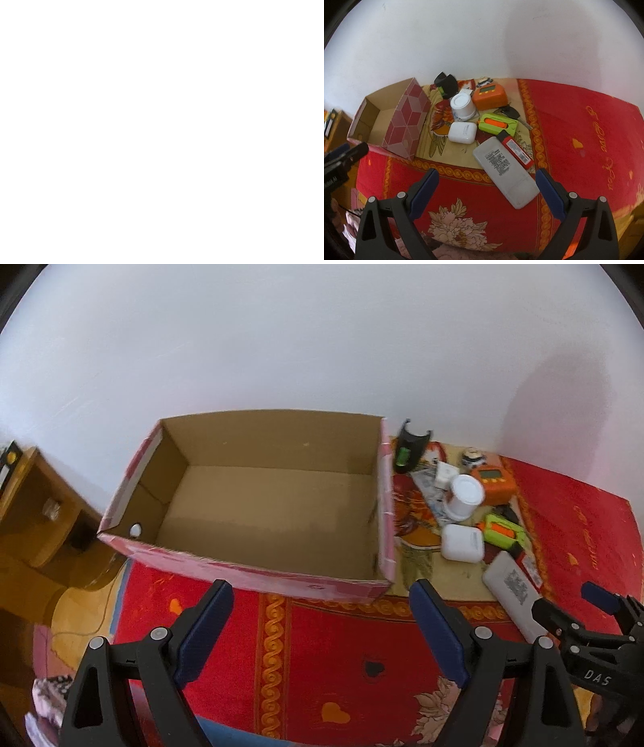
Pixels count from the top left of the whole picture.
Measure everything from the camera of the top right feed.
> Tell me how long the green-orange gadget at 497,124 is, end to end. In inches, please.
around 2.9 inches
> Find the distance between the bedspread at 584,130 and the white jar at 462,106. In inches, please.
Roughly 11.2 inches in a straight line.
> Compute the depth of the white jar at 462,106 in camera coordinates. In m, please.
The camera is 0.234 metres from the white jar at 462,106.
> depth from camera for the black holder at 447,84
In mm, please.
It's about 276 millimetres away.
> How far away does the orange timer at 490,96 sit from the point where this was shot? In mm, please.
It's 240 millimetres away.
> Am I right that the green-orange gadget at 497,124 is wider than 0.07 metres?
no
